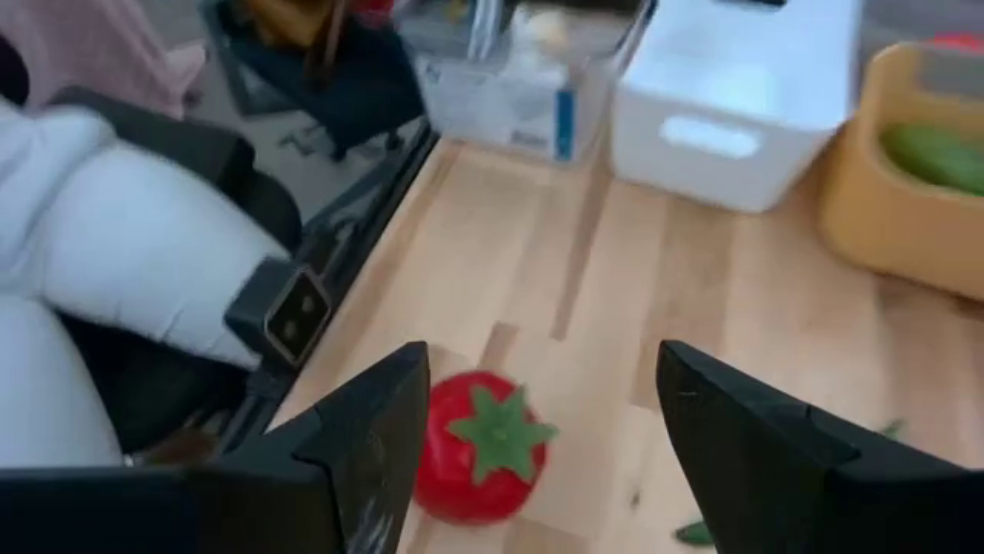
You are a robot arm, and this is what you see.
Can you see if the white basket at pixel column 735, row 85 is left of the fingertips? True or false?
False
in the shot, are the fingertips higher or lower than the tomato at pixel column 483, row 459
Higher
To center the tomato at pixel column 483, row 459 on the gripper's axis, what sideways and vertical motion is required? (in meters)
0.018 m left; 0.082 m down
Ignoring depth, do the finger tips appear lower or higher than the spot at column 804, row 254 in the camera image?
Lower
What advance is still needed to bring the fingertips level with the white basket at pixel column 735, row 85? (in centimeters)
37.2 cm
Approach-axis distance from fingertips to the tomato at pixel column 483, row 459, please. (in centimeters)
6.6 cm
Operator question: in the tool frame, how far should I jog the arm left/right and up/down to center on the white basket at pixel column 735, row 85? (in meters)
0.194 m right; 0.063 m up
